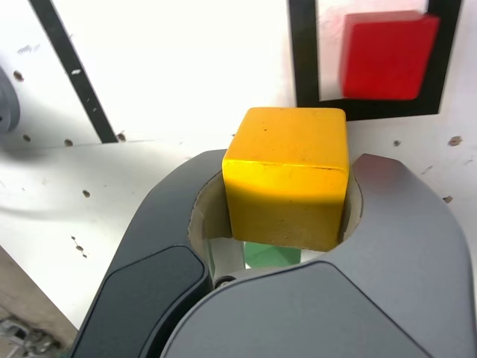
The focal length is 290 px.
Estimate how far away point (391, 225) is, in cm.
7.0
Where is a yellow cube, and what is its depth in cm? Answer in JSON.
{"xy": [287, 175], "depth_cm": 9.1}
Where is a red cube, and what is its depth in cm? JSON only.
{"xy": [387, 56], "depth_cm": 15.2}
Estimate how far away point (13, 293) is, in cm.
253.3
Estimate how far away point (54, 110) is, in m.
0.274
